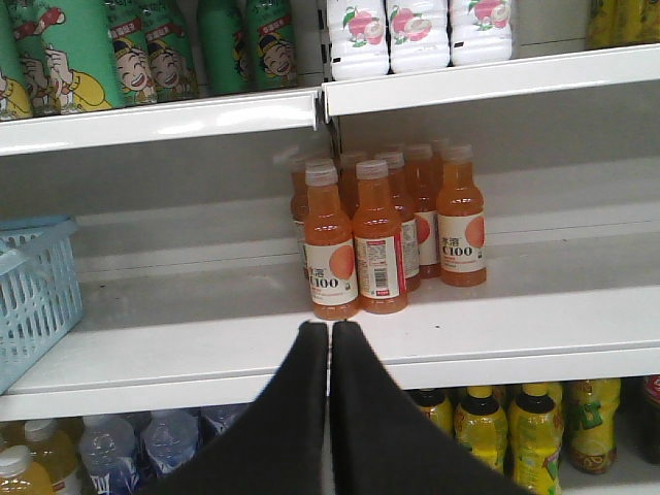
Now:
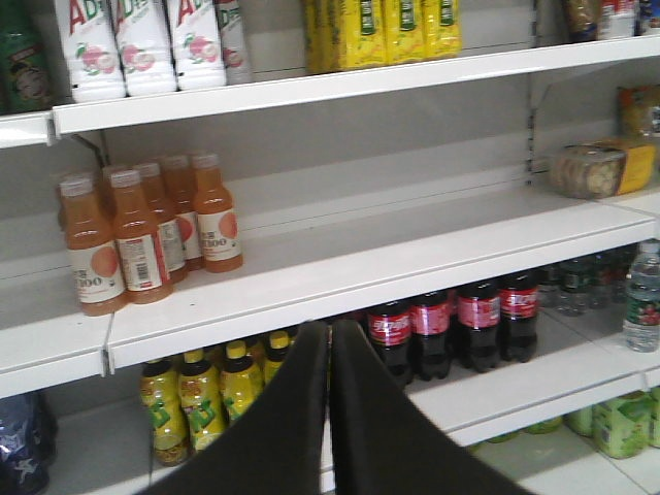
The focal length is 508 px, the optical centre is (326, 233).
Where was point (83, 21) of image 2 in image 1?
out of view
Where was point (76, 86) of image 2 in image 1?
[338, 59]
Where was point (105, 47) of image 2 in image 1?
[375, 12]
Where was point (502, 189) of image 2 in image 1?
out of view
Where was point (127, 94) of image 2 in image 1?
[390, 70]
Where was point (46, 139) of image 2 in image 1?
[313, 121]
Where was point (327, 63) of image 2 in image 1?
[632, 30]
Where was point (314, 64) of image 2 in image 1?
[604, 33]
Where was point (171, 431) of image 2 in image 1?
hidden
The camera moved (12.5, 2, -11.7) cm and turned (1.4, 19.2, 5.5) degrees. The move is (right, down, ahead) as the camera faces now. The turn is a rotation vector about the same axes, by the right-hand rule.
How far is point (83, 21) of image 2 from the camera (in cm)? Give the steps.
Same point in image 1: out of view, so can't triangulate
Estimated depth ≈ 61.4 cm
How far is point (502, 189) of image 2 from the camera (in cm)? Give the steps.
Same point in image 1: out of view, so can't triangulate
Estimated depth ≈ 114.3 cm
